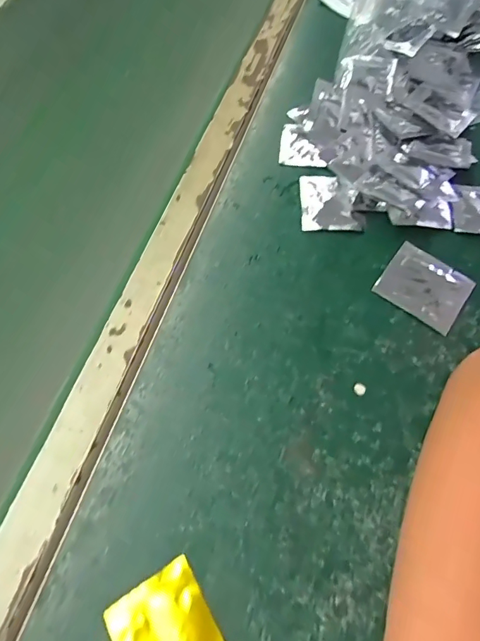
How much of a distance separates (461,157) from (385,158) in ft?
0.273

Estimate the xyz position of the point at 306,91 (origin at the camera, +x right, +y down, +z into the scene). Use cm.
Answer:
(7.8, -27.0, 47.1)

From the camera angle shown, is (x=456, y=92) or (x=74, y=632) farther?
(x=456, y=92)

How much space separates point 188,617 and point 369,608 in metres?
0.116

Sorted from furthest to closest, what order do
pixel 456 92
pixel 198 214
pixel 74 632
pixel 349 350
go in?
1. pixel 456 92
2. pixel 198 214
3. pixel 349 350
4. pixel 74 632

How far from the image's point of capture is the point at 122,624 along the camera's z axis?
30.6 cm

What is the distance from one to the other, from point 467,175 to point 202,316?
12.21 inches

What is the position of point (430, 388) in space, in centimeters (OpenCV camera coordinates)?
(14.9, 4.9, 37.2)

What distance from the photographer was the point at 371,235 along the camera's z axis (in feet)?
1.375

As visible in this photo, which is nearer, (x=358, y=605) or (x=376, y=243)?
(x=358, y=605)

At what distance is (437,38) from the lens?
0.507 m

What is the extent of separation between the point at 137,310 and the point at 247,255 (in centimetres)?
11.7

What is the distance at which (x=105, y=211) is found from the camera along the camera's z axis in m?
0.936

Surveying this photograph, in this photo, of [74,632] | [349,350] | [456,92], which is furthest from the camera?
[456,92]

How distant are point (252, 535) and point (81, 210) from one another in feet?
2.570

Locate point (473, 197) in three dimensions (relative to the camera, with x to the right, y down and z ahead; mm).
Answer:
(238, -131, 446)

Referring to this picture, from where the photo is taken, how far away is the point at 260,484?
342 millimetres

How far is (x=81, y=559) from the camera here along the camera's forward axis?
1.046 feet

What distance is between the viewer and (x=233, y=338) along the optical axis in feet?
1.251

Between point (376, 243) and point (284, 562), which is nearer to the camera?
point (284, 562)

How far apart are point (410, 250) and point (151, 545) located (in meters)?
0.325

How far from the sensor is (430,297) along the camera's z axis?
0.401 meters

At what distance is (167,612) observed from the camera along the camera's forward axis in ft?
1.020
